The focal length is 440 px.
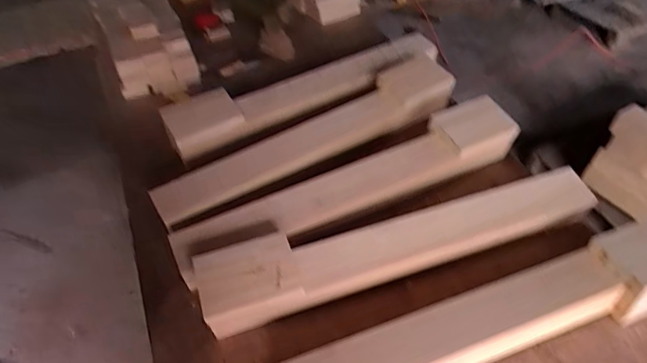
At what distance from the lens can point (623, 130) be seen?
1.613 meters

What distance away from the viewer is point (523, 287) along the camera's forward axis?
0.687 metres

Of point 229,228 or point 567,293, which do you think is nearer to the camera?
point 567,293

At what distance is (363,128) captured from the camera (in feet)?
3.322

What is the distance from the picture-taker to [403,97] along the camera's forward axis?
3.383 ft

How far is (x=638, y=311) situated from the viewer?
710 mm

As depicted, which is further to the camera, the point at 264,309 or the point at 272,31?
the point at 272,31

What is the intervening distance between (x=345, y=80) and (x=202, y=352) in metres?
0.726

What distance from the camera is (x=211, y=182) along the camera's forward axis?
88.1 centimetres

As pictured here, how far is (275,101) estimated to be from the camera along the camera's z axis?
3.382 feet

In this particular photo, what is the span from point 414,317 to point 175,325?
1.375 feet

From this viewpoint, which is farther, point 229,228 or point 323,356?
point 229,228

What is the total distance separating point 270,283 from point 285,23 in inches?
37.89

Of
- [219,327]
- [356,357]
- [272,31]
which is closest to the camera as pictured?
[356,357]

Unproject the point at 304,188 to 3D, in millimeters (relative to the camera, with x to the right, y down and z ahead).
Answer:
(-37, 13, 845)

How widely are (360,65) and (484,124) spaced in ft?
1.217

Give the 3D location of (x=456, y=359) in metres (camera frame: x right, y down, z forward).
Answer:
(0.189, 0.253, 0.609)

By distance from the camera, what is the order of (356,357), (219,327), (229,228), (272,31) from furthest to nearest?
(272,31), (229,228), (219,327), (356,357)

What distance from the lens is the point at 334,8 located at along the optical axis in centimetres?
145.0

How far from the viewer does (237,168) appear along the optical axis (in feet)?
2.910

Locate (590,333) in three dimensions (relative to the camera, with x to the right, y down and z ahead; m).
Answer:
(0.446, 0.254, 0.710)

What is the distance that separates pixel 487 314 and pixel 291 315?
32.0 centimetres

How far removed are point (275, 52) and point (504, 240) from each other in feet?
2.794
